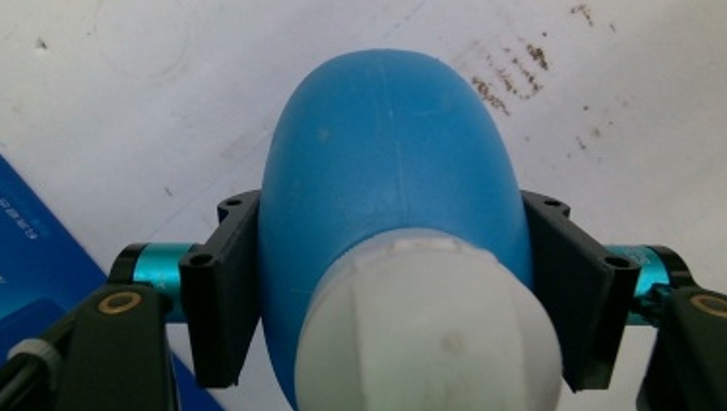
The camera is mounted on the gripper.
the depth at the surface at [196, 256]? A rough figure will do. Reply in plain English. The surface at [196, 256] appears at a camera distance of 8 centimetres.
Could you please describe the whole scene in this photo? A blue, rounded plastic object with a white cap sits between two black gripper fingers that have teal metallic parts. Beneath it is a pale surface with some brown specks and marks. A flat blue item with some light printing lies at the left edge.
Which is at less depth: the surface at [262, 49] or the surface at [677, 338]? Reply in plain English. In the comparison between the surface at [262, 49] and the surface at [677, 338], the closer to the camera is the surface at [677, 338].
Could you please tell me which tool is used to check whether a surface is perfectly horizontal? A spirit level
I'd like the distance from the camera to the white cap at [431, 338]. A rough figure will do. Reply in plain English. The white cap at [431, 338] sits 5 centimetres from the camera.
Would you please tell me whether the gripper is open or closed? The gripper is partly open, with its fingers on either side of the object between them.
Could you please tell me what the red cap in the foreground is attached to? The cap is actually white, and it is attached to a blue, rounded plastic object.
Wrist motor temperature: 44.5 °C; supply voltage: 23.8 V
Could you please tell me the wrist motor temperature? 44.5 °C
